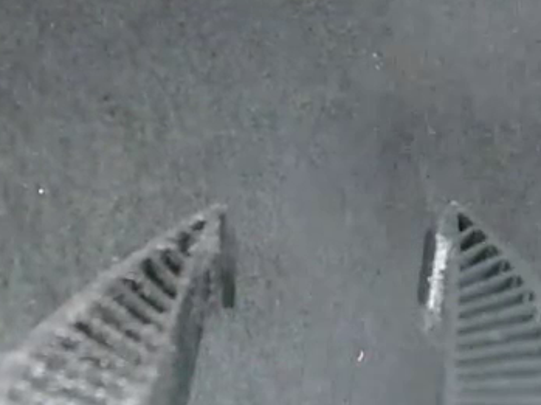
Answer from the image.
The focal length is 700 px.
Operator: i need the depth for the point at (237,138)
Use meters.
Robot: ~0.188 meters
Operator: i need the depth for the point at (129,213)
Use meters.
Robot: ~0.188 meters
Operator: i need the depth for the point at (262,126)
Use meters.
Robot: ~0.188 meters
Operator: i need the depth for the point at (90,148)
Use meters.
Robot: ~0.188 meters
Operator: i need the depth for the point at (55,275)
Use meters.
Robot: ~0.187 meters
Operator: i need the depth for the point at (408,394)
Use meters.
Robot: ~0.187 meters
